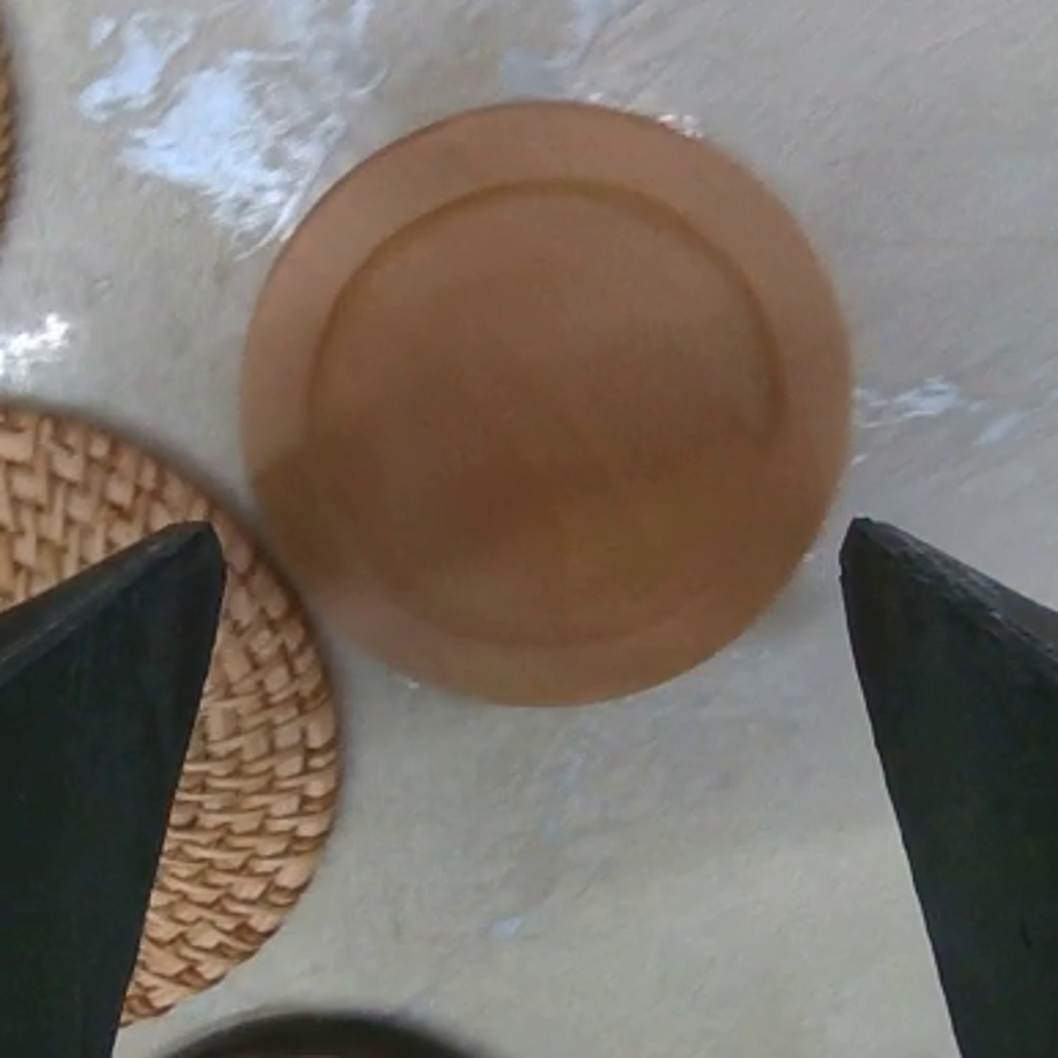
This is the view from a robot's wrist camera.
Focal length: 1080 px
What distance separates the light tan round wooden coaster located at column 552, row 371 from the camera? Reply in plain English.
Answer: From the lens, the light tan round wooden coaster located at column 552, row 371 is about 15.9 cm away.
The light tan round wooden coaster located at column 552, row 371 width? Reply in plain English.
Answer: The light tan round wooden coaster located at column 552, row 371 is approximately 9.0 cm in width.
